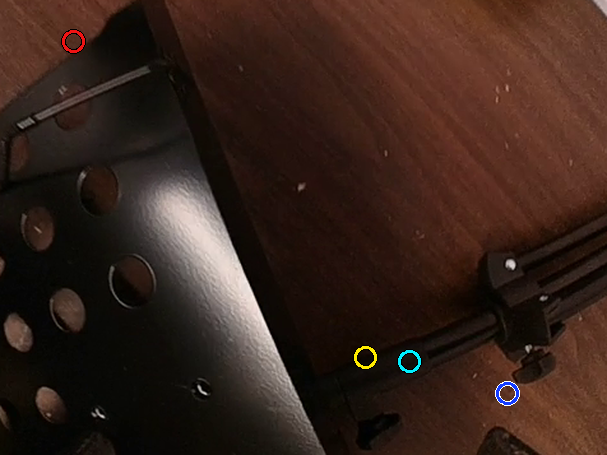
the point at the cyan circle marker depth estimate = 21.3 centimetres
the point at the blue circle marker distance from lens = 25.1 centimetres
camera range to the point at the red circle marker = 23.0 centimetres
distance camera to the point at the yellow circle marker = 22.0 centimetres
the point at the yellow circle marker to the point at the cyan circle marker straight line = 2.4 centimetres
